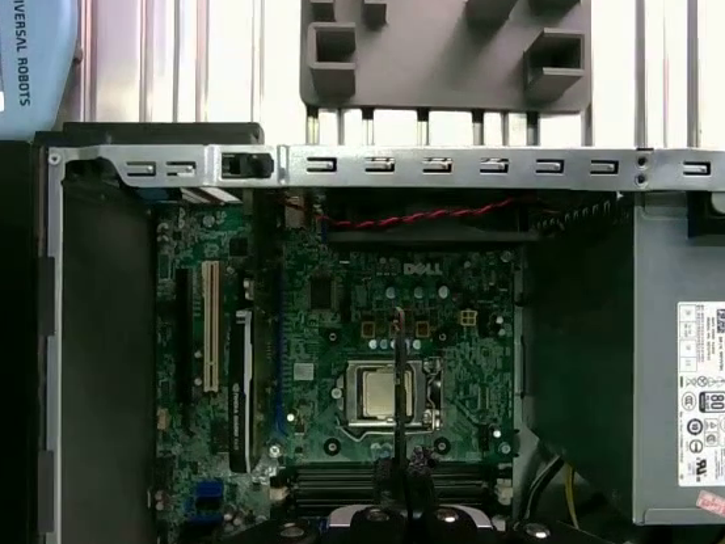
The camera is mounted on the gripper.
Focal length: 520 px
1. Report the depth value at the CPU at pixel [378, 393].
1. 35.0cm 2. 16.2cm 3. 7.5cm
1
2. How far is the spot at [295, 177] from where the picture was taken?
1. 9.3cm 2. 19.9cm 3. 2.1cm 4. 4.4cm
2
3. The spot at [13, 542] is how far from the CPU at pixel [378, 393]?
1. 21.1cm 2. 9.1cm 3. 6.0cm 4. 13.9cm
1
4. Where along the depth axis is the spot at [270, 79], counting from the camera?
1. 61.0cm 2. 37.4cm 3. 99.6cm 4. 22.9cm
2
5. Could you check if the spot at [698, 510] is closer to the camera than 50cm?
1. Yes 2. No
1
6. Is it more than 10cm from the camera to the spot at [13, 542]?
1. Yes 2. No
1
